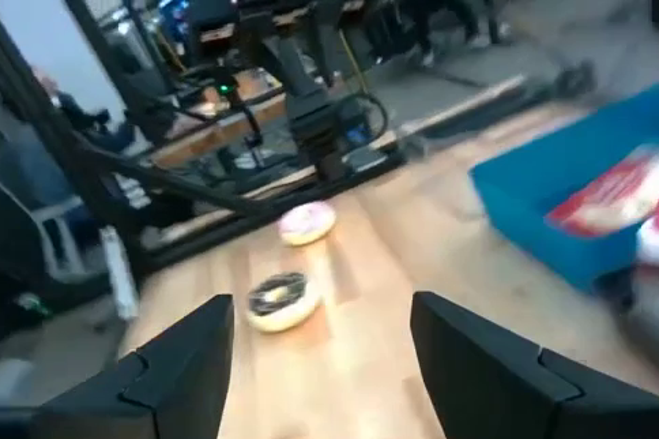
What's the remaining forward stroke to the donut at pixel (285,297)? Answer in metres. Answer: 0.336 m or so.
To get my fingers lined up with the donut at pixel (285,297), which way and how far do I move sideways? Answer in metres. Answer: It's 0.018 m left.
